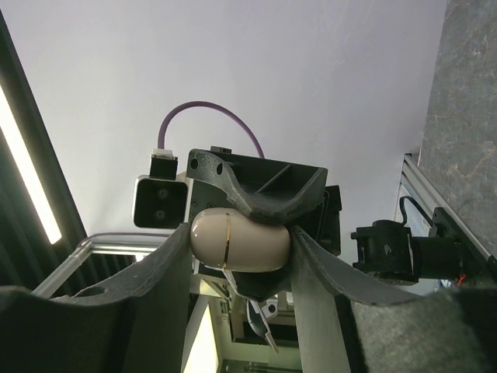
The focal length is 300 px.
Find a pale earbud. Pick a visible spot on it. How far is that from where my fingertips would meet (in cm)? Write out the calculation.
Where the fingertips would meet: pixel (243, 229), depth ≈ 14.9 cm
Pale earbud: pixel (230, 242), depth ≈ 12.4 cm
Ahead = object depth − fingertip depth = 12.4 − 14.9 = -2.5 cm
Right of the fingertips ≈ -0.5 cm
Down from the fingertips ≈ 0.2 cm
Straight-line distance = √(ahead² + right² + down²) = √((-2.5)² + (-0.5)² + 0.2²) = 2.6 cm
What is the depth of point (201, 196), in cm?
23.2
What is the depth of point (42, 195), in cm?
198.9
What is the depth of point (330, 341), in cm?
7.3
